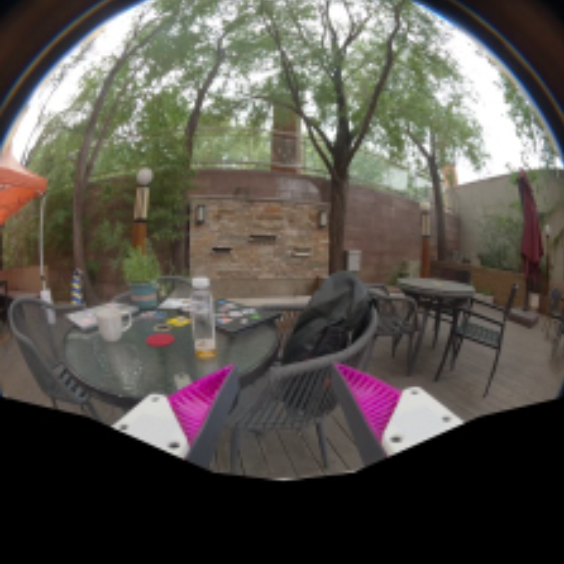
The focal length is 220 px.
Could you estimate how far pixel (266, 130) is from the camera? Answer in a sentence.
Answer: Pixel (266, 130) sits 11.4 feet from the camera.
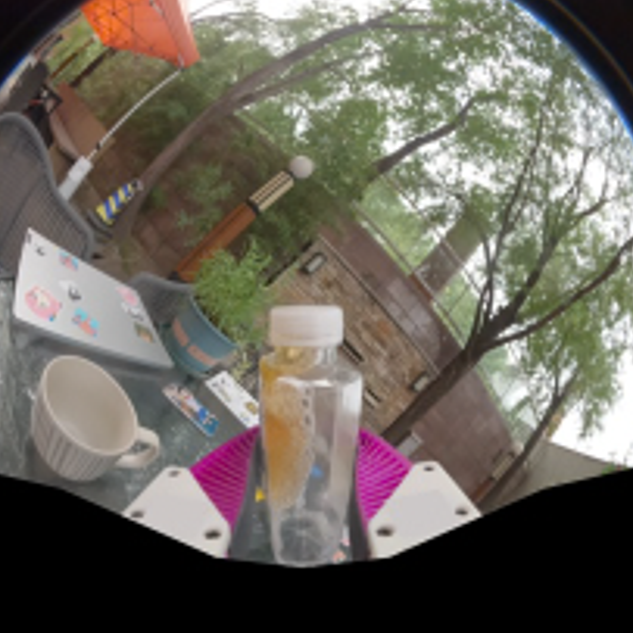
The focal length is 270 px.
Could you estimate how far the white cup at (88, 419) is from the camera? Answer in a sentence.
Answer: The white cup at (88, 419) sits 0.6 feet from the camera.
